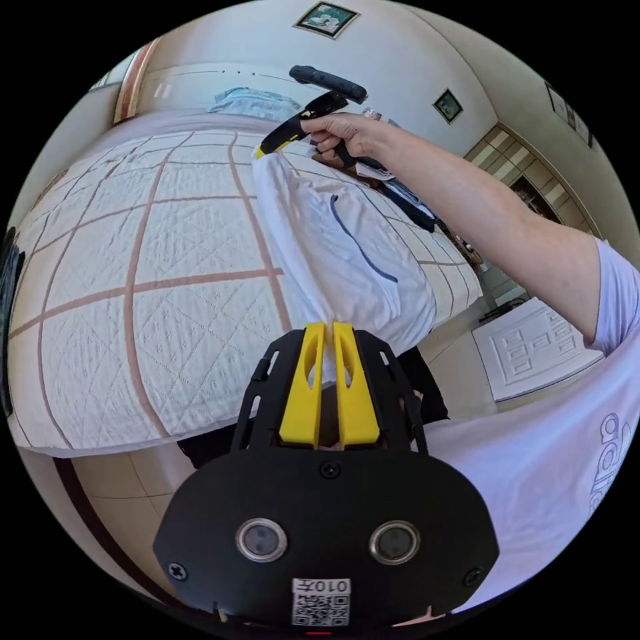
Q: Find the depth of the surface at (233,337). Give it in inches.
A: About 8.1 inches.
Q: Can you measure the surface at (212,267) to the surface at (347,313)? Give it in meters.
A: Close to 0.208 meters.
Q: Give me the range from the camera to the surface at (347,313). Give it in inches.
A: It's roughly 11.4 inches from the lens.
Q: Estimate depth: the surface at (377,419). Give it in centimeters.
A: 6.7 centimeters.
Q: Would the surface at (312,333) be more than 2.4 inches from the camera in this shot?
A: yes
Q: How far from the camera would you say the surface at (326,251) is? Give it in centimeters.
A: 32.2 centimeters from the camera.
